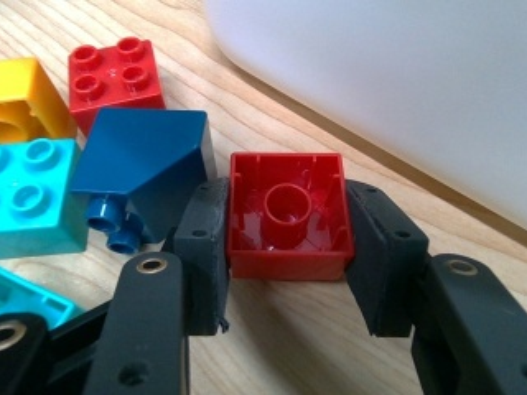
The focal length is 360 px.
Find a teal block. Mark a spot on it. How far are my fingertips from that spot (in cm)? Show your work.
Where the fingertips would meet: pixel (284, 218), depth ≈ 11.2 cm
Teal block: pixel (15, 211), depth ≈ 10.0 cm
Forward = object depth - fingertip depth = 10.0 - 11.2 = -1.2 cm
Right of the fingertips ≈ -7.6 cm
Down from the fingertips ≈ -0.2 cm
Total distance = √(forward² + right² + down²) = √((-1.2)² + (-7.6)² + (-0.2)²) = 7.7 cm
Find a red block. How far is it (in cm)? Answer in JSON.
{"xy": [282, 190], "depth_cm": 9.0}
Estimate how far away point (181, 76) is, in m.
0.155
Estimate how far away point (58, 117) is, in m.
0.126
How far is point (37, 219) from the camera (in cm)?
9.9
